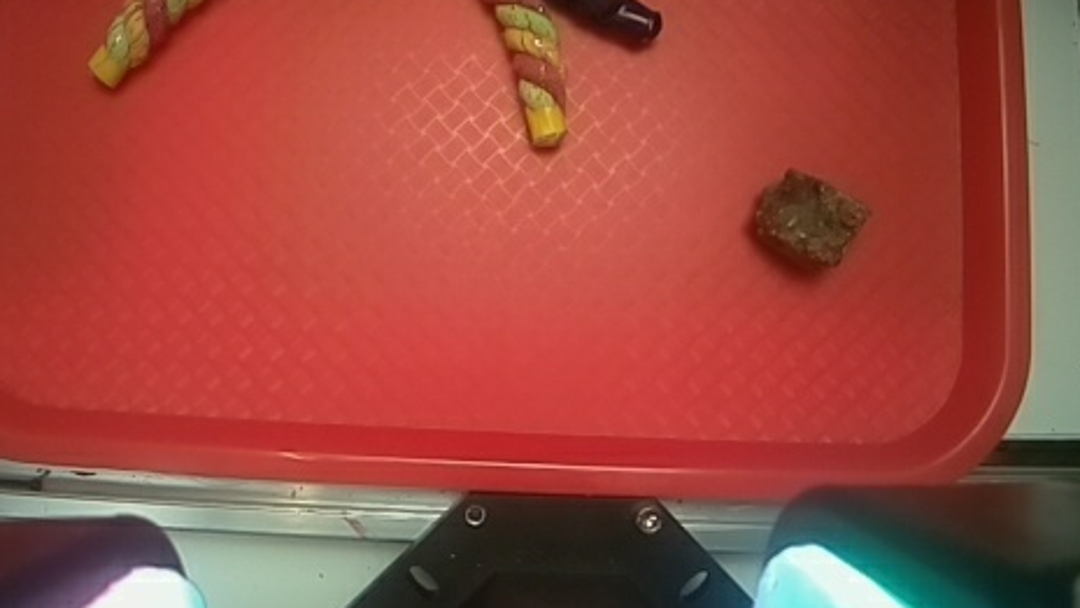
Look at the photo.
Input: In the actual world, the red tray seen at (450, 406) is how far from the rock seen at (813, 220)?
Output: 14.4cm.
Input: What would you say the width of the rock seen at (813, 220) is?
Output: 3.4cm.
